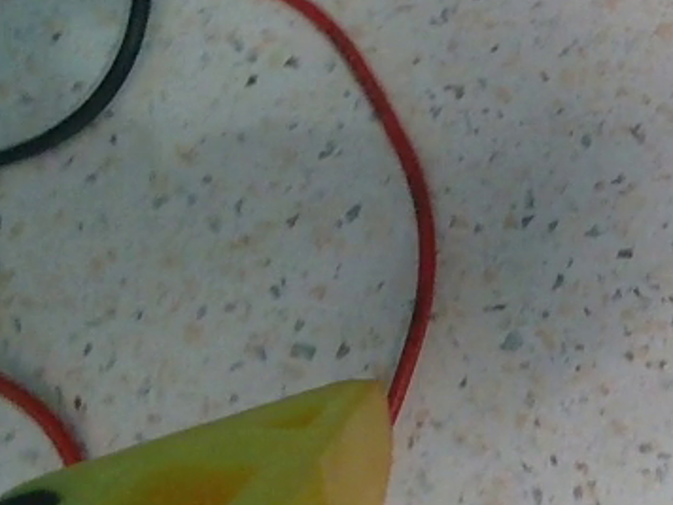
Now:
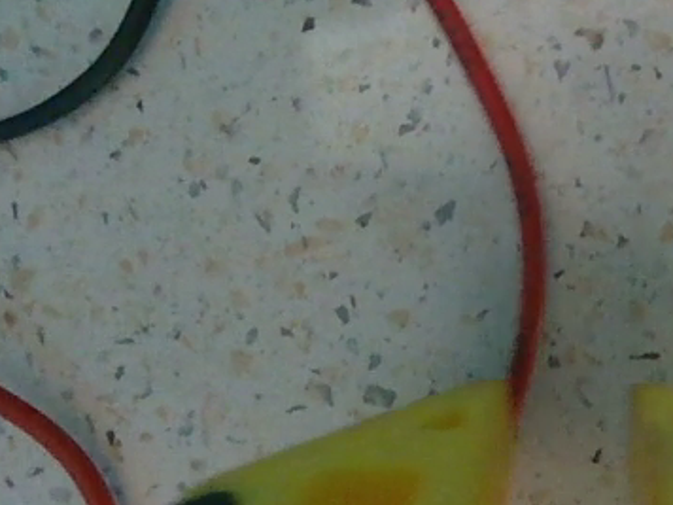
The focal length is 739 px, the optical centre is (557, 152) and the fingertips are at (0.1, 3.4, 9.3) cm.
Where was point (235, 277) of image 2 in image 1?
[189, 268]
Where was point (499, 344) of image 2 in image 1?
[393, 306]
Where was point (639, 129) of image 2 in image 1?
[489, 152]
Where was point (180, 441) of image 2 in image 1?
[139, 400]
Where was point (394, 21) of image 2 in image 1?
[316, 78]
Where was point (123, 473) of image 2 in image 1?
[88, 431]
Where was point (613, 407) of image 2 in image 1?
[475, 345]
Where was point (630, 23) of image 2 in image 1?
[481, 81]
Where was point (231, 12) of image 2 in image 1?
[191, 71]
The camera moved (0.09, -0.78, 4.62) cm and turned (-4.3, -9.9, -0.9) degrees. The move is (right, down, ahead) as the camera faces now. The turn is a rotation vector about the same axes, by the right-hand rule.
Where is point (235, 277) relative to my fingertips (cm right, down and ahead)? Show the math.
Match in image 1: (189, 268)
Lens distortion: small
Without the rotation = (189, 268) rotated by (4.3, 9.9, 0.9) degrees = (338, 201)
Shift in x = 338 − 235 = 103 px
Pixels from centre = 338 − 557 = -219 px
Depth = (focal length × move right − pixels from centre × move ahead) / shift = (739 × 0.09 − (-219) × 4.62) / 103 = (66.51 − (-1011.78)) / 103 = 1078.29 / 103 = 10.5 cm
Right of the camera = (x − centre x) × depth / focal length = (235 − 557) × 10.5 / 739 = -4.6 cm
Down from the camera = (y − centre y) × depth / focal length = (277 − 152) × 10.5 / 739 = 1.8 cm
Offset = (right, down, depth) − fingertips = (-4.6, 1.8, 10.5) − (0.1, 3.4, 9.3) = (-4.7, -1.6, 1.2) cm
Would the fingertips close on that exact spot? no
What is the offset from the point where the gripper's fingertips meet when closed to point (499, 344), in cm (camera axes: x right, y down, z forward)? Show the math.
Match in image 1: (393, 306)
Lens distortion: small
Without the rotation = (393, 306) rotated by (4.3, 9.9, 0.9) degrees = (523, 244)
Shift in y = 244 − 344 = -100 px
Pixels from centre = 244 − 152 = 92 px
Depth = (focal length × move down − pixels from centre × move ahead) / shift = (739 × (-0.78) − 92 × 4.62) / (-100) = (-576.42 − 425.04) / (-100) = -1001.46 / (-100) = 10.0 cm
Right of the camera = (x − centre x) × depth / focal length = (499 − 557) × 10.0 / 739 = -0.8 cm
Down from the camera = (y − centre y) × depth / focal length = (344 − 152) × 10.0 / 739 = 2.6 cm
Offset = (right, down, depth) − fingertips = (-0.8, 2.6, 10.0) − (0.1, 3.4, 9.3) = (-0.9, -0.8, 0.7) cm
Would the fingertips close on that exact spot? maybe
